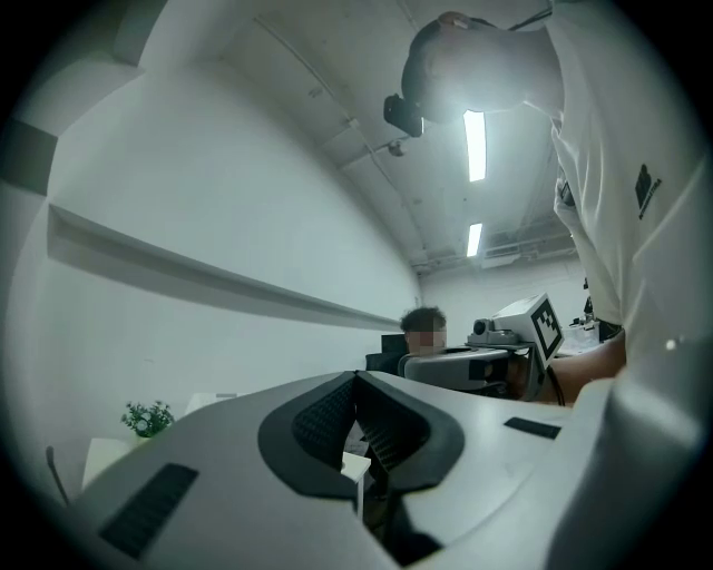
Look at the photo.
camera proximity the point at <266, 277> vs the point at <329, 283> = The point at <266, 277>
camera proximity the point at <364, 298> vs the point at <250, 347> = The point at <250, 347>
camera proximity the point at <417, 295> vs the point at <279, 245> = The point at <279, 245>
